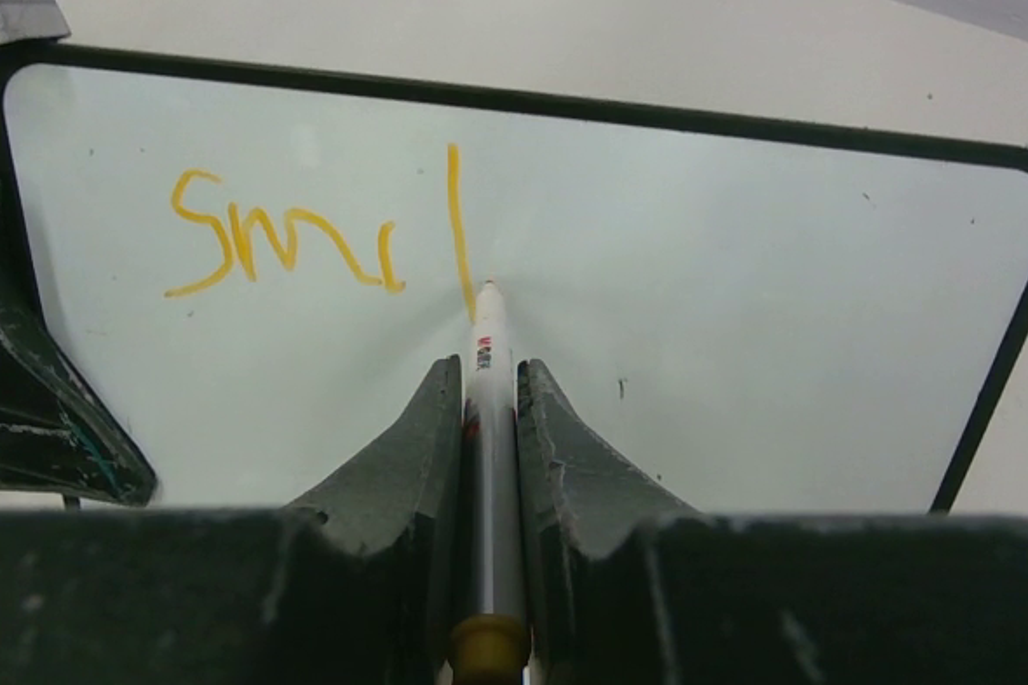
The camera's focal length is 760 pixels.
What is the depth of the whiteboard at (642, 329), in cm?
23.2
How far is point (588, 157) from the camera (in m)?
0.206
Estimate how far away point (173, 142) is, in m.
0.216
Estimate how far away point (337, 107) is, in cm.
20.7
